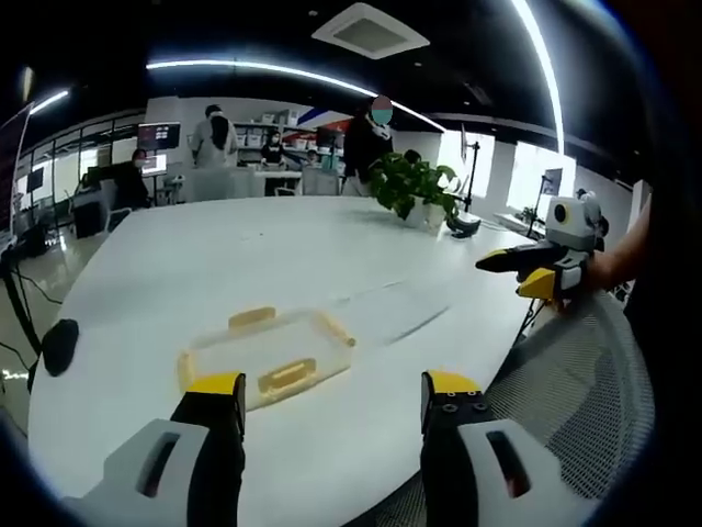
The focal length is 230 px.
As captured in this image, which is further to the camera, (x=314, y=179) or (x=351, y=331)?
(x=314, y=179)

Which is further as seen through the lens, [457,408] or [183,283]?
[183,283]

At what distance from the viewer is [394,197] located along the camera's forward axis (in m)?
0.860

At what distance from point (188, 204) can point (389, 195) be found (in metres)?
0.904

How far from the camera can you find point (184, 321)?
0.253m

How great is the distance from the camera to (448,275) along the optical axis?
0.511 meters

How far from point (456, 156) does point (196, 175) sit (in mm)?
5842

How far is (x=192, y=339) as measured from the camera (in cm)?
22.9

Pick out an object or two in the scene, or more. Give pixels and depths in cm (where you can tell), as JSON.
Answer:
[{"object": "clear plastic container", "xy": [269, 354]}, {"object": "potted plant", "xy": [415, 184], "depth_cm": 78.4}, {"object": "white table", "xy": [219, 264], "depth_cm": 41.4}]

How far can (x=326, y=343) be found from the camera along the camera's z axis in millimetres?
271

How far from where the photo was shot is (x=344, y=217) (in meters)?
0.866

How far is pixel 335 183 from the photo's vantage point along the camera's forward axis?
2.975 metres

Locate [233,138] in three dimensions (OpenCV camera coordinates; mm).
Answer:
(-1235, -1434, 2133)

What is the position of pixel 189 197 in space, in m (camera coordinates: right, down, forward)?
(-0.948, -0.425, 1.166)

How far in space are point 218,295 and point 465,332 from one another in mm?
387

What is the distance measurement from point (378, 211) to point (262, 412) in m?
1.038

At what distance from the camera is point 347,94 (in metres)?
4.565

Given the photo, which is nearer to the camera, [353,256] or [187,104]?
[353,256]
